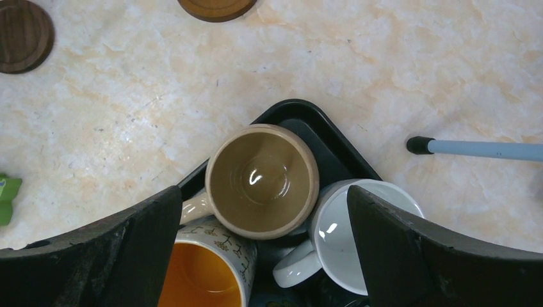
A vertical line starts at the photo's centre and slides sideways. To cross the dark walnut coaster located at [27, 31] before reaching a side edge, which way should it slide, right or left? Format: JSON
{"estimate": "left"}
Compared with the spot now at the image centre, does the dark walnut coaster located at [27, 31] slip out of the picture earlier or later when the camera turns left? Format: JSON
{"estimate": "later"}
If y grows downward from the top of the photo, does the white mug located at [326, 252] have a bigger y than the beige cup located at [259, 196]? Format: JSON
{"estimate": "yes"}
